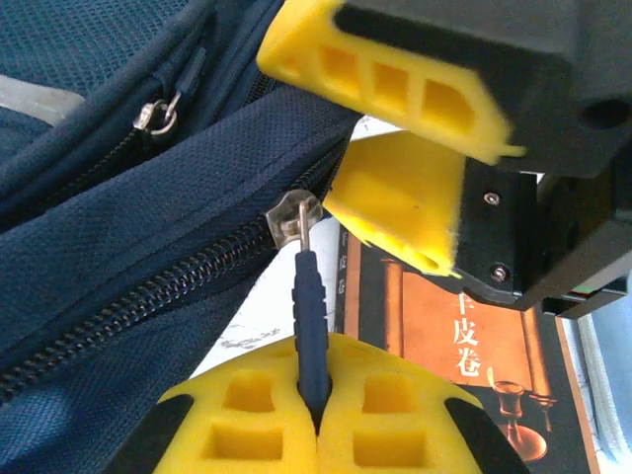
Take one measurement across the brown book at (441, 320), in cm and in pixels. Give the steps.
Physical span ~ 17.2 cm
Endpoints: (341, 247), (589, 428)
Span in pixels = sqrt((589 - 341)**2 + (428 - 247)**2) = 307 px
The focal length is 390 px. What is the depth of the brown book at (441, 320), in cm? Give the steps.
Depth = focal length * physical span / span in pixels = 390 * 17.2 / 307 = 21.9 cm
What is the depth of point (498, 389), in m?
0.209
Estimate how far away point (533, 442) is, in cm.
20.2
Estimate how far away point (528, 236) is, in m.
0.113
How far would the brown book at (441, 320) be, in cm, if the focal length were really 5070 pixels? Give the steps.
Depth = focal length * physical span / span in pixels = 5070 * 17.2 / 307 = 284.1 cm
